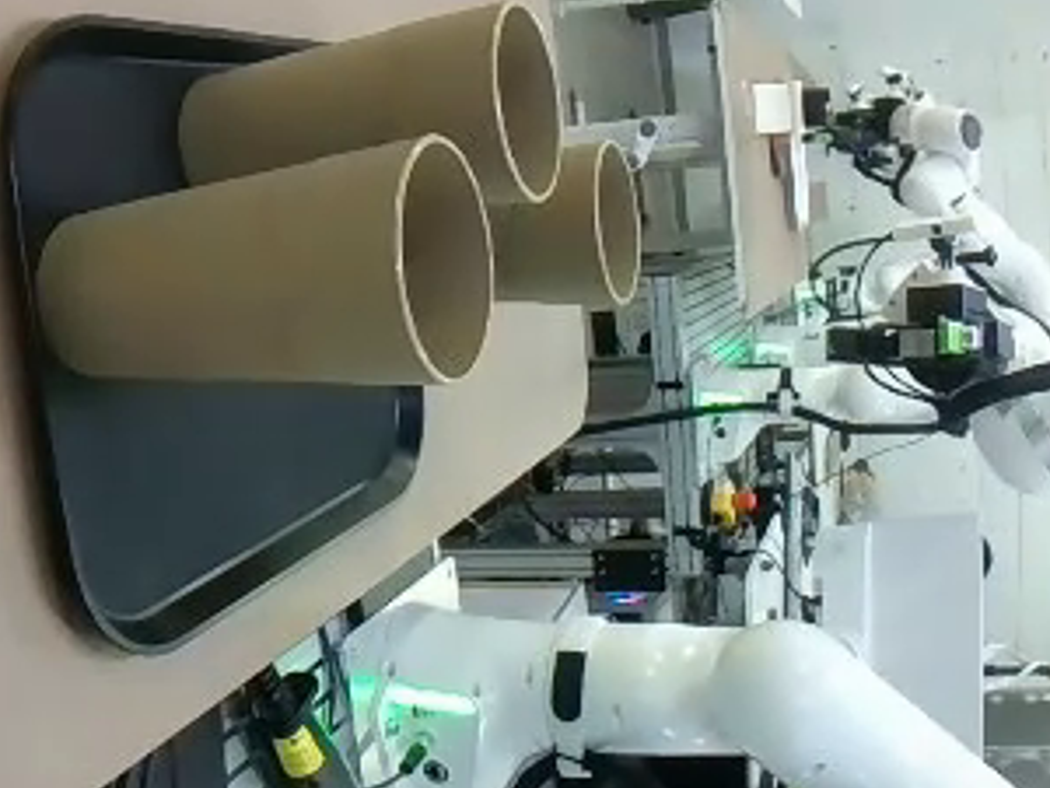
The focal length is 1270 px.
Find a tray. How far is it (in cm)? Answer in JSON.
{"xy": [187, 492], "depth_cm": 55.6}
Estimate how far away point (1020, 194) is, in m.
4.971
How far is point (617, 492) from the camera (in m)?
2.900
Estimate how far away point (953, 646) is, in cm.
237.2
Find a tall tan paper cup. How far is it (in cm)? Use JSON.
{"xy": [467, 78], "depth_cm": 48.6}
